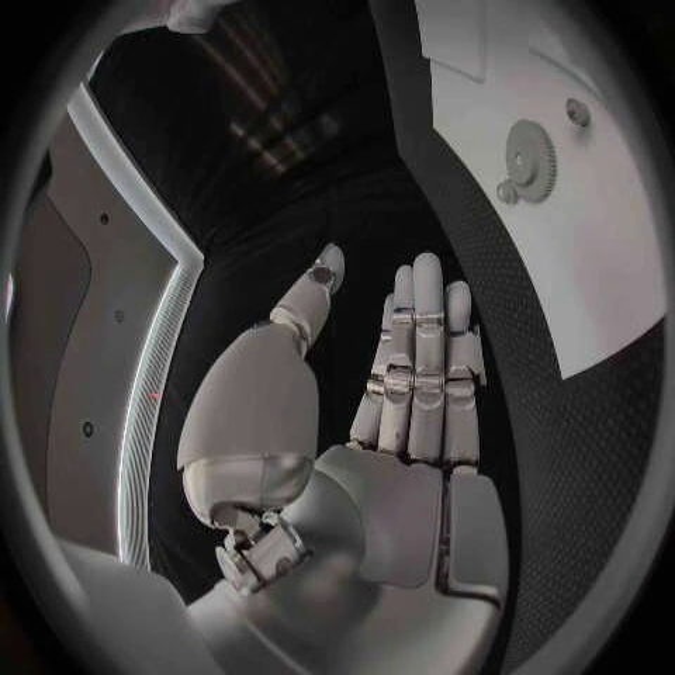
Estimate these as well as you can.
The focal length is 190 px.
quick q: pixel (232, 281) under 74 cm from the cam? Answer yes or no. No.
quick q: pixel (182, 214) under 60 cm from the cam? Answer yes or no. No.
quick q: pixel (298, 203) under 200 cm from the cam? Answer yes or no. Yes.
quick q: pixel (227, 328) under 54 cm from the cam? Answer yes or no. No.
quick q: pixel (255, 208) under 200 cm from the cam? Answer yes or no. Yes.
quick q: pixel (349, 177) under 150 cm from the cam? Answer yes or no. Yes.
